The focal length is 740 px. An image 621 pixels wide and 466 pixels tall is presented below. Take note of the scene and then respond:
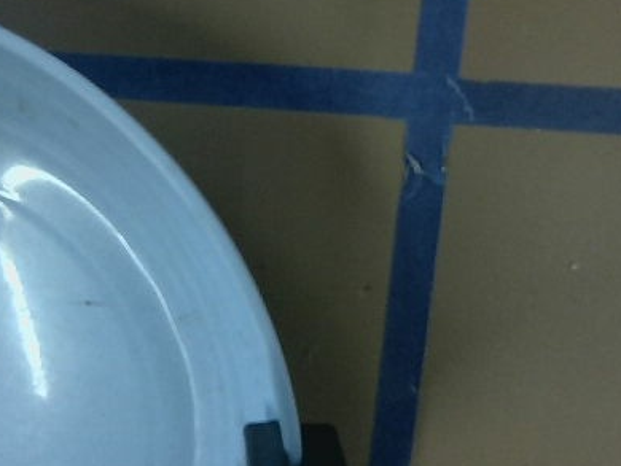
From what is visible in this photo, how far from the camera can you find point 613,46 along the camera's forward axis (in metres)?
0.160

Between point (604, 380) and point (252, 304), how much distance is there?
0.270 feet

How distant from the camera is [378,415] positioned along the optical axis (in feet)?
0.598

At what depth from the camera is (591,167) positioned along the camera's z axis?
0.547 feet

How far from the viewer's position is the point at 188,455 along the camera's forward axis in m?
0.198

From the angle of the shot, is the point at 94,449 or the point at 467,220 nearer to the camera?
the point at 467,220

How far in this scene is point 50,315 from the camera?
193mm

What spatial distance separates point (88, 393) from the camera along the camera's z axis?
7.75 inches

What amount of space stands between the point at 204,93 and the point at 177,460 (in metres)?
0.100

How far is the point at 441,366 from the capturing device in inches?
7.03

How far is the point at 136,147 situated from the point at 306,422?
78 millimetres

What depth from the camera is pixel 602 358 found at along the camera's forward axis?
0.177 meters

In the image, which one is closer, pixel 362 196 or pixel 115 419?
pixel 362 196

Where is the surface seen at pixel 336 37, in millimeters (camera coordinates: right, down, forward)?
(6, -43, 161)

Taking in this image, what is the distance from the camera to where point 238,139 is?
167 millimetres

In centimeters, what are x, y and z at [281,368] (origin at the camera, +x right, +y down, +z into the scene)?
(-0.7, 3.1, 17.0)

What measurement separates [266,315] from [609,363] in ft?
0.258

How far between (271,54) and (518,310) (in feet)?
0.265

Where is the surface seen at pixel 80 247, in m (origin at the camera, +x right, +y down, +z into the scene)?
(-0.060, 0.004, 0.189)

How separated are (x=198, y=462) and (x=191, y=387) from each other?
2.1 centimetres

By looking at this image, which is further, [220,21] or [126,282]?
[126,282]
